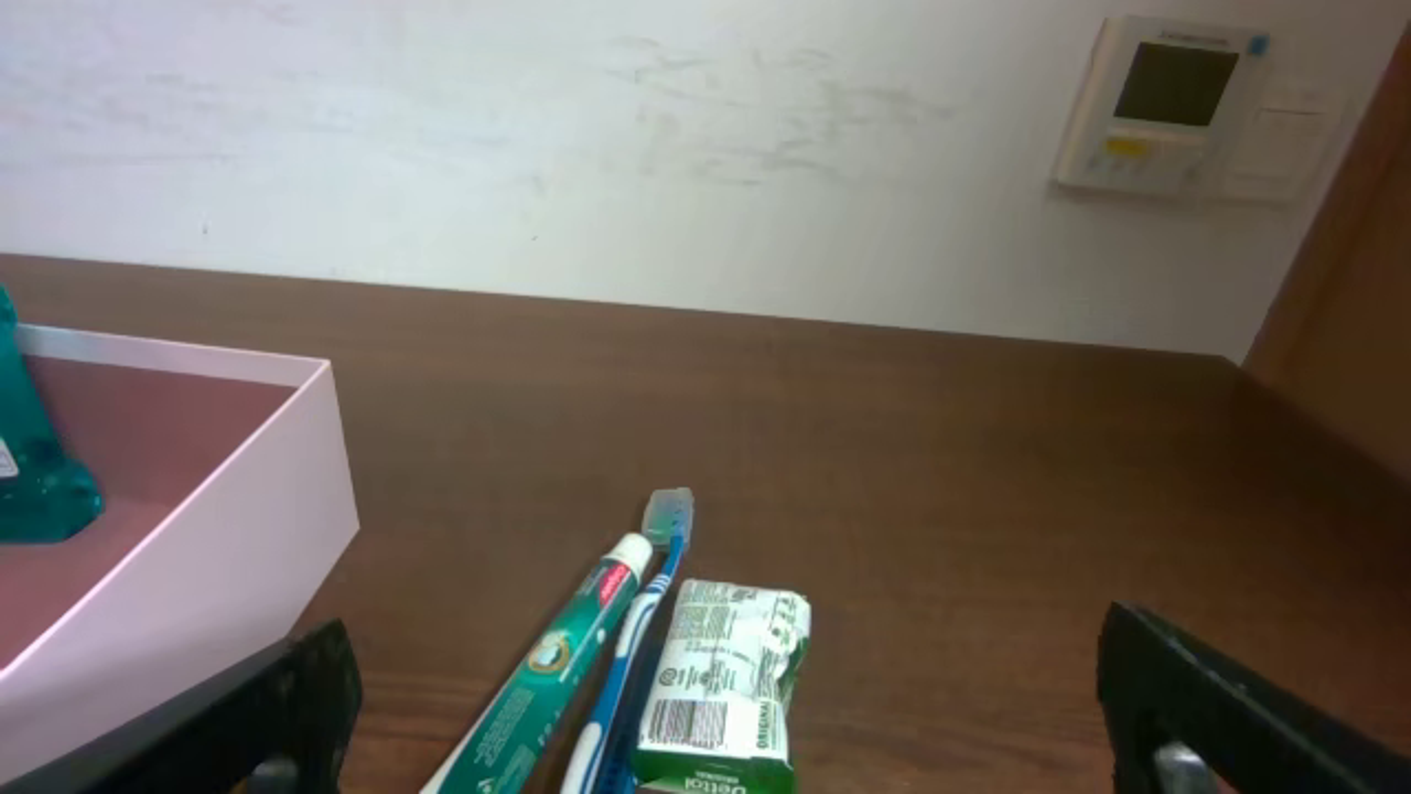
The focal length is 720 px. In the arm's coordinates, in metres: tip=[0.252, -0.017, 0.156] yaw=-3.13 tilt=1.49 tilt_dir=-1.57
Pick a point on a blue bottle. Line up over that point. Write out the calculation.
Blue bottle: pixel (51, 499)
Spot straight below the gripper: below the picture
Gap right in the picture: about -0.269 m
Gap up in the picture: about 0.179 m
Picture right, in the arm's axes = (cos(yaw), sin(yaw)) = (cos(-3.13), sin(-3.13)) = (-1.000, -0.012)
Picture up, in the arm's axes = (-sin(yaw), cos(yaw)) = (0.012, -1.000)
Move = gap right * picture right + gap up * picture up = -0.269 * (-1.000, -0.012) + 0.179 * (0.012, -1.000) = (0.271, -0.176) m
New position = tip + move = (0.252, -0.017) + (0.271, -0.176) = (0.523, -0.193) m
Length of the move = sqrt(0.271^2 + (-0.176)^2) = 0.323 m
Lined up to begin with (within 0.02 m)? 0.323 >= 0.02, so no
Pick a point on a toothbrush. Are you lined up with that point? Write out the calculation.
Toothbrush: pixel (669, 517)
Spot straight below the gripper: below the picture
Gap right in the picture: about 0.001 m
Gap up in the picture: about 0.218 m
Picture right, in the arm's axes = (cos(yaw), sin(yaw)) = (cos(-3.13), sin(-3.13)) = (-1.000, -0.012)
Picture up, in the arm's axes = (-sin(yaw), cos(yaw)) = (0.012, -1.000)
Move = gap right * picture right + gap up * picture up = 0.001 * (-1.000, -0.012) + 0.218 * (0.012, -1.000) = (0.002, -0.218) m
New position = tip + move = (0.252, -0.017) + (0.002, -0.218) = (0.254, -0.235) m
Length of the move = sqrt(0.002^2 + (-0.218)^2) = 0.218 m
Lined up (within 0.02 m)? 0.218 >= 0.02, so no
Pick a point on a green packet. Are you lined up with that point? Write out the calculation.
Green packet: pixel (713, 735)
Spot straight below the gripper: below the picture
Gap right in the picture: about 0.019 m
Gap up in the picture: about 0.085 m
Picture right, in the arm's axes = (cos(yaw), sin(yaw)) = (cos(-3.13), sin(-3.13)) = (-1.000, -0.012)
Picture up, in the arm's axes = (-sin(yaw), cos(yaw)) = (0.012, -1.000)
Move = gap right * picture right + gap up * picture up = 0.019 * (-1.000, -0.012) + 0.085 * (0.012, -1.000) = (-0.018, -0.085) m
New position = tip + move = (0.252, -0.017) + (-0.018, -0.085) = (0.234, -0.102) m
Length of the move = sqrt((-0.018)^2 + (-0.085)^2) = 0.087 m
Lined up (within 0.02 m)? 0.087 >= 0.02, so no
